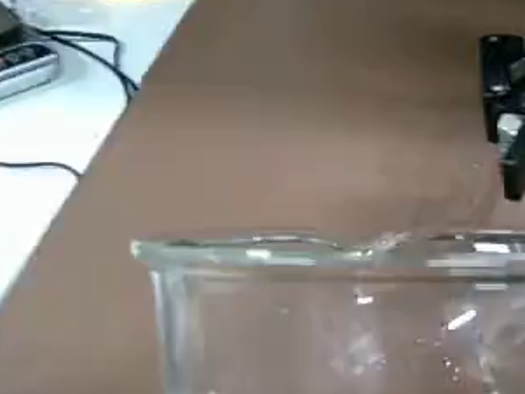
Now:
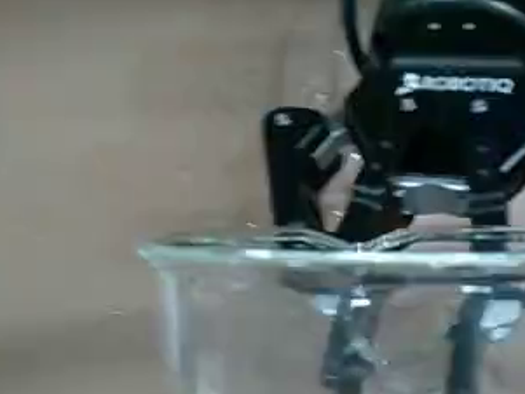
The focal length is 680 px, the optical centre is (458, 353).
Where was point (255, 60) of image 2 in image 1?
[472, 148]
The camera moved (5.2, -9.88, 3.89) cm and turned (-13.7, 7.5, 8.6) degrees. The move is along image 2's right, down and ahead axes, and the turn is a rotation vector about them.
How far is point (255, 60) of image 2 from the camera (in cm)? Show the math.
Match in image 1: (472, 148)
Lens distortion: small
Without the rotation = (472, 148) rotated by (13.7, -7.5, -8.6) degrees = (331, -42)
Parallax in y = -42 - 60 = -102 px
Pixels from centre = -42 - 353 = -395 px
Depth = (focal length * move down - pixels from centre * move ahead) / parallax = (680 * (-9.88) - (-395) * 3.89) / (-102) = (-6718.4 - (-1536.55)) / (-102) = -5181.85 / (-102) = 50.8 cm
